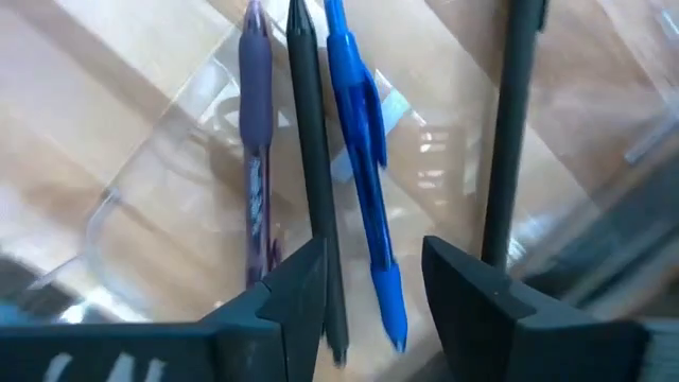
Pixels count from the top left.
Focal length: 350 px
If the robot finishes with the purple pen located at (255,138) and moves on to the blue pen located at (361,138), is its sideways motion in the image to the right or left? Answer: Right
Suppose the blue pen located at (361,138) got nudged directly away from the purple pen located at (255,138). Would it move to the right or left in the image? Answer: Right
